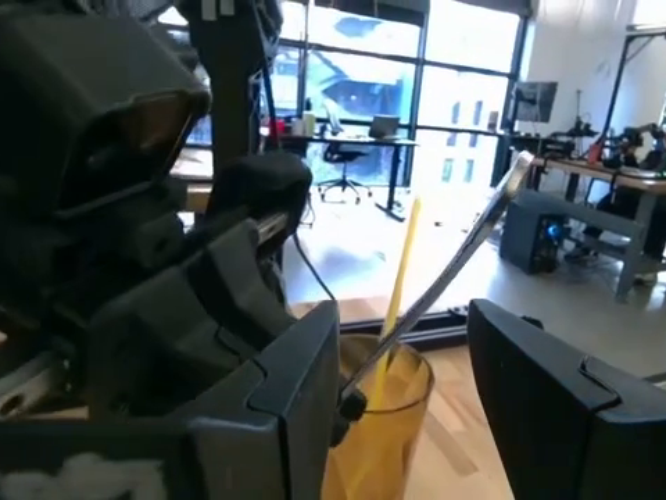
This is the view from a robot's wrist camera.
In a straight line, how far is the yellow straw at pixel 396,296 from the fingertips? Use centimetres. 21.8 centimetres
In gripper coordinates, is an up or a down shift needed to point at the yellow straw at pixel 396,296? down
